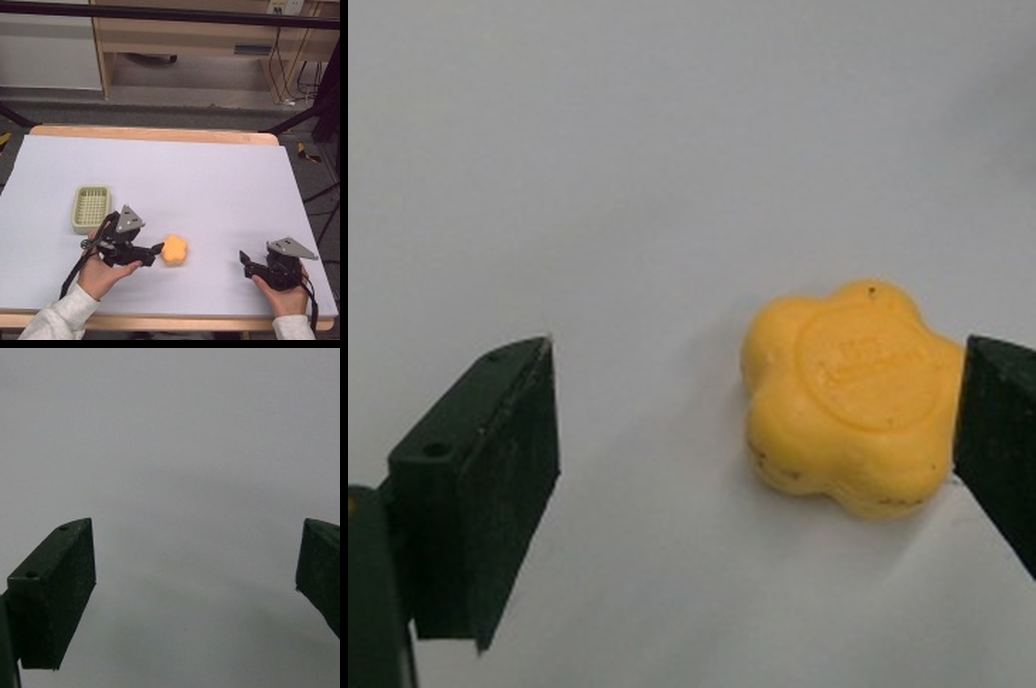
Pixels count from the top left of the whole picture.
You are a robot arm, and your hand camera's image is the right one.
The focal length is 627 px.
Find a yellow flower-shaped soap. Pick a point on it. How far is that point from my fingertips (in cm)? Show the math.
Where the fingertips would meet: pixel (743, 384), depth ≈ 11.4 cm
Yellow flower-shaped soap: pixel (856, 395), depth ≈ 15.3 cm
Ahead = object depth - fingertip depth = 15.3 - 11.4 = 3.9 cm
Right of the fingertips ≈ 3.1 cm
Down from the fingertips ≈ 0.5 cm
Straight-line distance = sqrt(ahead^2 + right^2 + down^2) = sqrt(3.9^2 + 3.1^2 + 0.5^2) = 5.0 cm
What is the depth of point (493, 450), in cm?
7.7
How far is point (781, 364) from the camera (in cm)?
15.9
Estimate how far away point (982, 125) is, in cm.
26.8
